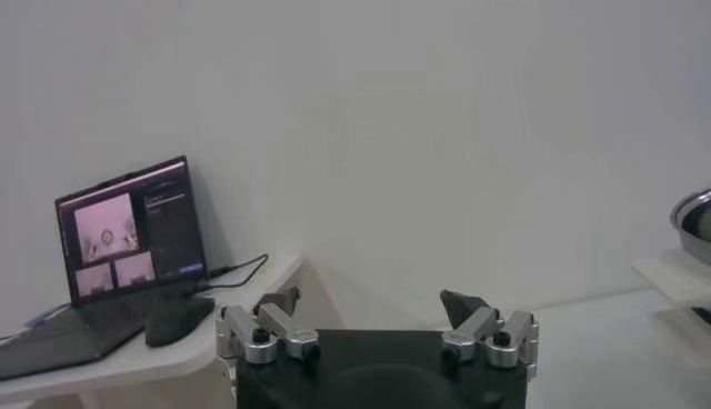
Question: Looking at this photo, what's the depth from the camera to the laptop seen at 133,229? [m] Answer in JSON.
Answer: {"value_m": 0.770}

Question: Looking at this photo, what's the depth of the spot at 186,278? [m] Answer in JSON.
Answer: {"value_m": 0.730}

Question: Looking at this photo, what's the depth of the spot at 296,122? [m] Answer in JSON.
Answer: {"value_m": 0.697}

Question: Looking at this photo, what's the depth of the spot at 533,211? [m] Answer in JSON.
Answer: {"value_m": 0.636}

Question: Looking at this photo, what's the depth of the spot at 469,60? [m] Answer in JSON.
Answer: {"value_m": 0.616}

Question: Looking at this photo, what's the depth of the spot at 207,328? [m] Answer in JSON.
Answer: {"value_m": 0.481}

